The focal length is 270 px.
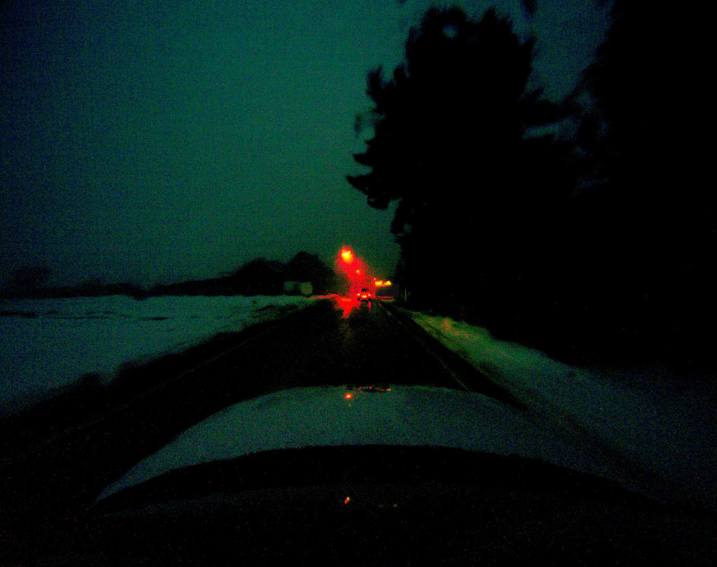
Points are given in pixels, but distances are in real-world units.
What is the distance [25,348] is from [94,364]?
3.16m

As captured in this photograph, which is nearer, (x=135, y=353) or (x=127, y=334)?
(x=135, y=353)

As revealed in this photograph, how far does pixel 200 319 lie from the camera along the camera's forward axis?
11973 millimetres

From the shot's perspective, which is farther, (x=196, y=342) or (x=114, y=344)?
(x=114, y=344)

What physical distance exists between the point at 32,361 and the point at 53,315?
55.1ft

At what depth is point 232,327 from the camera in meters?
8.56

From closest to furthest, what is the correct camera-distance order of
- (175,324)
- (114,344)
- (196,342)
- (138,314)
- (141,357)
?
(141,357)
(196,342)
(114,344)
(175,324)
(138,314)

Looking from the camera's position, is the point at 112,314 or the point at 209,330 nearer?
the point at 209,330

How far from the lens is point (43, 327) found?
11.3m

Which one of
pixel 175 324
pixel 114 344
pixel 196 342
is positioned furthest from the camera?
pixel 175 324

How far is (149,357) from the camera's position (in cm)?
550

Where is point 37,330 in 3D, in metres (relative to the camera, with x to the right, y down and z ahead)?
(-12.96, 1.89, 10.66)

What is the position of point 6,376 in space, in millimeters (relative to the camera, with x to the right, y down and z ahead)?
(-6754, 1762, 5070)

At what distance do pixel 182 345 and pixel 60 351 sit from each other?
315cm

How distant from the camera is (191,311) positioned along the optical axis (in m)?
16.6

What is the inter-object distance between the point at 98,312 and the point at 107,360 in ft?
51.2

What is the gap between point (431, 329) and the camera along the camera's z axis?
8.52 metres

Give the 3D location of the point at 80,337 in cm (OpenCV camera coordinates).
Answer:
(-855, 166, 812)

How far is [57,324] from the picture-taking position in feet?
38.9

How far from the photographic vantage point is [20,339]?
9.16 metres

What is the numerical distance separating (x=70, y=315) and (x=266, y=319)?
51.7ft

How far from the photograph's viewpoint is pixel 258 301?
37.5ft

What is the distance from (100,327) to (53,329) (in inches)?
84.3
